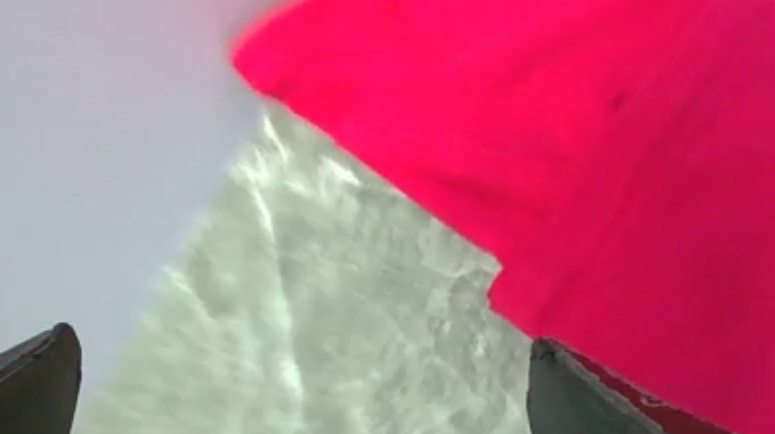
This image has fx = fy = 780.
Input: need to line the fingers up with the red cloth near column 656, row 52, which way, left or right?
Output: right
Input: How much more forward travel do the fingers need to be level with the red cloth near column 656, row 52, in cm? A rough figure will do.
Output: 19
